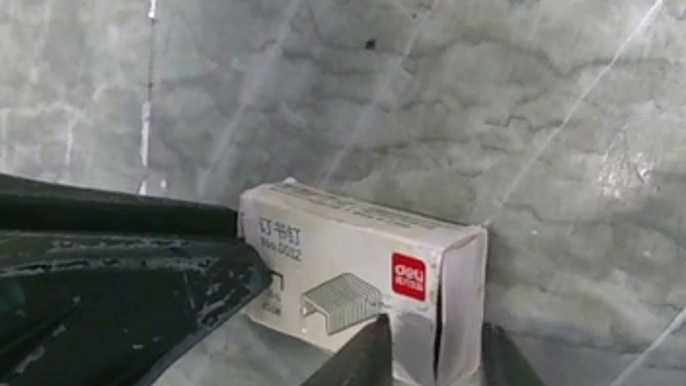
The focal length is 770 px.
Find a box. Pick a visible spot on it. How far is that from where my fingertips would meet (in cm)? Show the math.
Where the fingertips would meet: pixel (432, 343), depth ≈ 14.9 cm
Box: pixel (349, 262), depth ≈ 15.5 cm
Ahead = object depth - fingertip depth = 15.5 - 14.9 = 0.6 cm
Right of the fingertips ≈ -1.7 cm
Down from the fingertips ≈ -1.6 cm
Distance = √(ahead² + right² + down²) = √(0.6² + (-1.7)² + (-1.6)²) = 2.4 cm
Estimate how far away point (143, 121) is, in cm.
20.3
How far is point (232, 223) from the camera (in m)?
0.173
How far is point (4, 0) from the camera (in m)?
0.222
